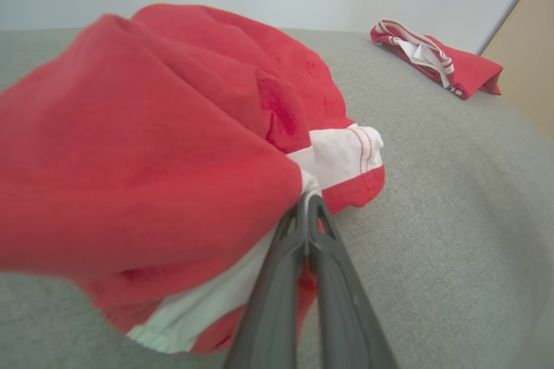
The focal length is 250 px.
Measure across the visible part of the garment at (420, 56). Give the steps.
Actual span ≈ 23.7 cm
Edges: (370, 35), (498, 89)
Apparent span = √((498 - 370)² + (89 - 35)²) = 139 px
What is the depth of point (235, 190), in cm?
8.5
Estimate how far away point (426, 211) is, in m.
0.199
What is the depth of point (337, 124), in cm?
16.8
